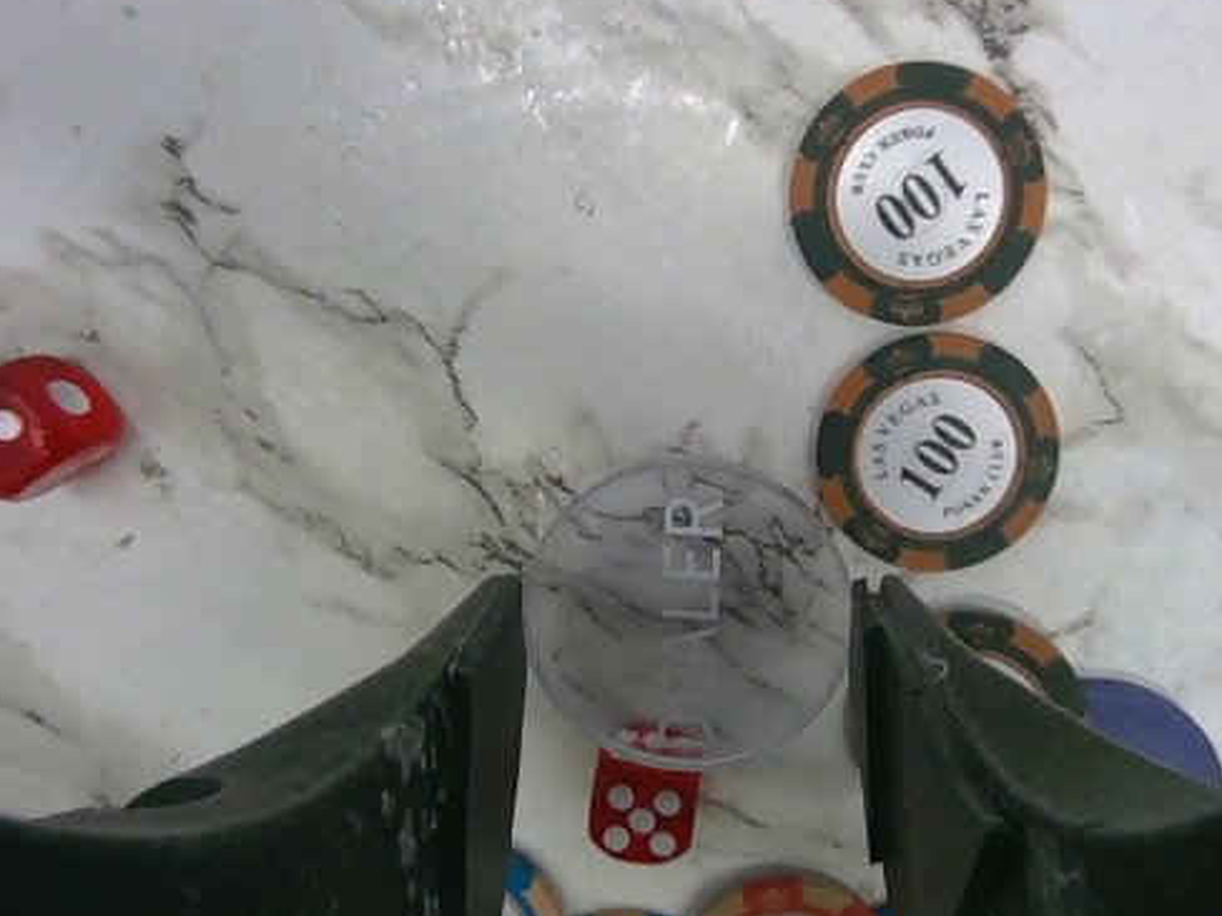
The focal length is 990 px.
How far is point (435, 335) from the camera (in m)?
0.161
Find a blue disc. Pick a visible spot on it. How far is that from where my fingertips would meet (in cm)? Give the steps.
Where the fingertips would meet: pixel (711, 603), depth: about 14.9 cm
Blue disc: pixel (1130, 711), depth: about 17.0 cm
Ahead = object depth - fingertip depth = 17.0 - 14.9 = 2.1 cm
Right of the fingertips: about 7.2 cm
Down from the fingertips: about 2.2 cm
Straight-line distance = sqrt(ahead^2 + right^2 + down^2) = sqrt(2.1^2 + 7.2^2 + 2.2^2) = 7.8 cm
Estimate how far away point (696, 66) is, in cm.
15.1
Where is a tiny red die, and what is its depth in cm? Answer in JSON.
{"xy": [36, 417], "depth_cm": 14.9}
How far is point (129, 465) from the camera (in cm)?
16.7
